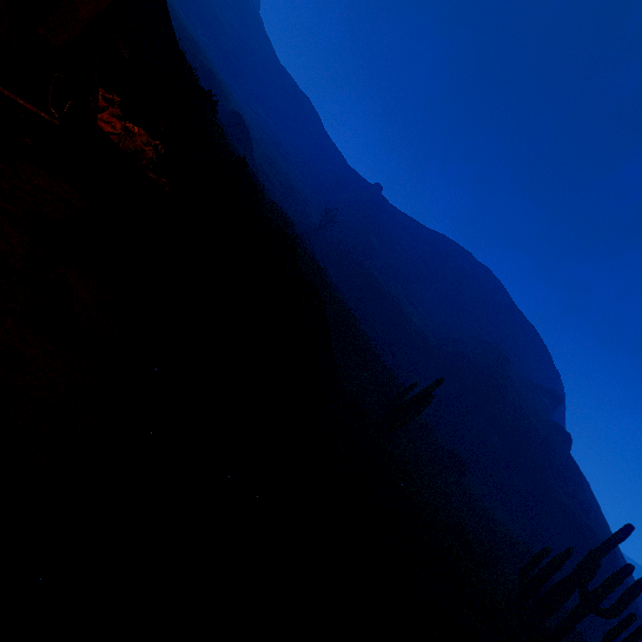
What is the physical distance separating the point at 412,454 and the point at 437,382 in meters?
8.64

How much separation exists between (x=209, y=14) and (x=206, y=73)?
45.5 metres

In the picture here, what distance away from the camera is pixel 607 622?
33.8 meters

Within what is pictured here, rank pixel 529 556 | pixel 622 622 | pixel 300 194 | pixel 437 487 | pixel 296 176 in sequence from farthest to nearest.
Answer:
pixel 296 176 → pixel 300 194 → pixel 529 556 → pixel 437 487 → pixel 622 622

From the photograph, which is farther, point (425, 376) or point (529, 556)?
point (425, 376)

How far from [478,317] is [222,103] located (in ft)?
198

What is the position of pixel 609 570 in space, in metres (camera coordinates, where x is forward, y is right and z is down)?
(39.63, 31.06, 26.83)

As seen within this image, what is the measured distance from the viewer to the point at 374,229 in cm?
7618

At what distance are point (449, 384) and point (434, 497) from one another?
34.0m

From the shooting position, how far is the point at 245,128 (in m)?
47.1

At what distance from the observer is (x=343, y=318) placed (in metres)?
25.5

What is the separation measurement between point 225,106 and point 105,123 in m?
56.9

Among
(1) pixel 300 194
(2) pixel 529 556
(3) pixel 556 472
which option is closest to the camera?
(2) pixel 529 556

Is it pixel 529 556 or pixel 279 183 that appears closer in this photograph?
pixel 529 556

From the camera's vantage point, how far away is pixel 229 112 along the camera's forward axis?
48.4 metres

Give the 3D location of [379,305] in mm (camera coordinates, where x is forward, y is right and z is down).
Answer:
(54837, 8712, -2161)

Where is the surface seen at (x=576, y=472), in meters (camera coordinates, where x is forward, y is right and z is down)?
(52.00, 35.90, 21.32)

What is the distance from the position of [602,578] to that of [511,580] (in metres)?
26.3

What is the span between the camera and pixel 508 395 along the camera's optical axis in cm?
5459

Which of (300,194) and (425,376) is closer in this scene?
(425,376)

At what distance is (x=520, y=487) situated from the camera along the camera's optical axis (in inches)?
1657

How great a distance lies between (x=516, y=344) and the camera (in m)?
77.9

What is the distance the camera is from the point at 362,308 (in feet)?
167
